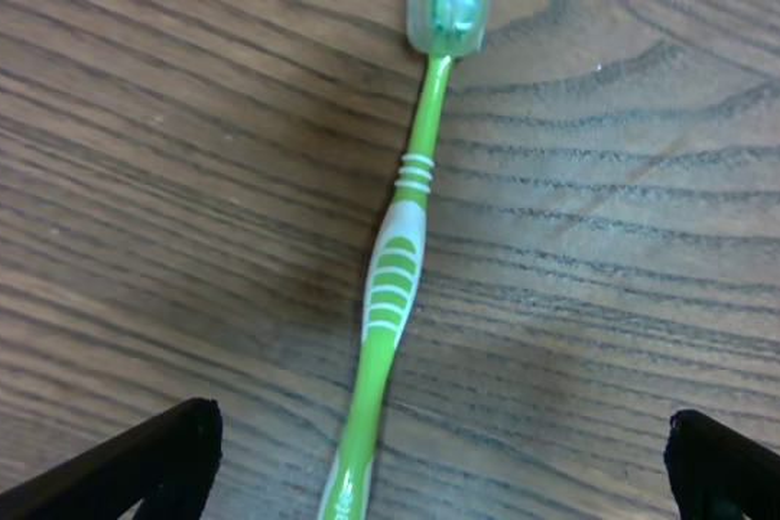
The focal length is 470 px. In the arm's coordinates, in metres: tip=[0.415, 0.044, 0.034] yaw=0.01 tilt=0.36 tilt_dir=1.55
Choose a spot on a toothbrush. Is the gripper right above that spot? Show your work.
Toothbrush: pixel (445, 28)
Where the gripper would land: (436, 367)
Gap right in the image ≈ 0.002 m
Gap up in the image ≈ 0.088 m
Image right, in the arm's axes = (cos(yaw), sin(yaw)) = (cos(0.01), sin(0.01)) = (1.000, 0.010)
Image up, in the arm's axes = (-sin(yaw), cos(yaw)) = (-0.010, 1.000)
Move = gap right × image right + gap up × image up = 0.002 × (1.000, 0.010) + 0.088 × (-0.010, 1.000) = (0.001, 0.088) m
New position = tip + move = (0.415, 0.044) + (0.001, 0.088) = (0.416, 0.132) m
Length of the move = √(0.001² + 0.088²) = 0.088 m
Lined up (within 0.02 m)? 0.088 ≥ 0.02, so no
